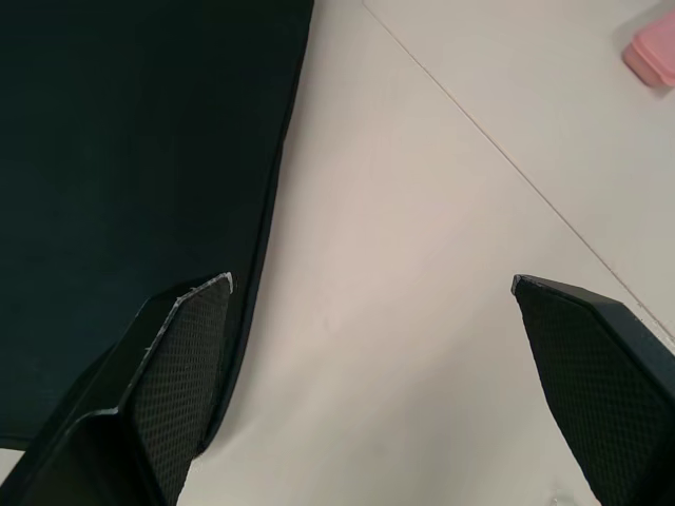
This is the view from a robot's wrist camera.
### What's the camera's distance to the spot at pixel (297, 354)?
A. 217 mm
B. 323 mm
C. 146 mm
A

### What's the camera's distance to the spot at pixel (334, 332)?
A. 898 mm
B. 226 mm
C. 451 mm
B

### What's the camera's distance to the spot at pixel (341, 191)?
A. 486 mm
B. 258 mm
B

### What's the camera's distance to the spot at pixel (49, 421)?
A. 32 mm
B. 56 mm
B

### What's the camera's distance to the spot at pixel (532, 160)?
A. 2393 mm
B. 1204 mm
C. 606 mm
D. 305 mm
D

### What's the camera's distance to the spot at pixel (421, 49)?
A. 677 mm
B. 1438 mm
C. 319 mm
C

